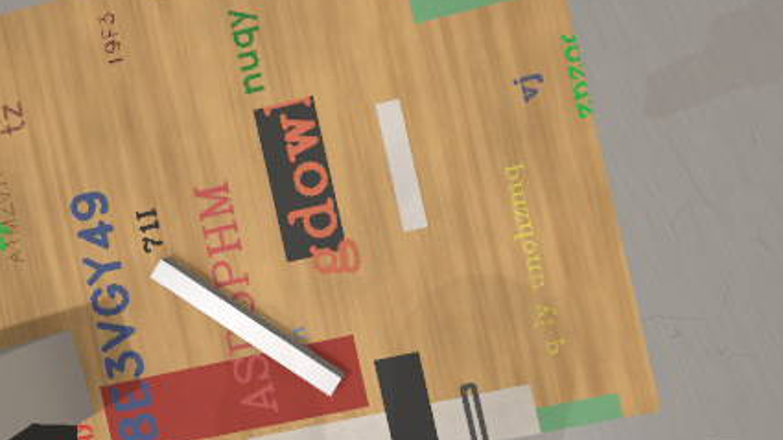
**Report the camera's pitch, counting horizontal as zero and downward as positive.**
78°

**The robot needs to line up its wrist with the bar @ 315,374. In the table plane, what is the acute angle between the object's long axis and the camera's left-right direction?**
31°

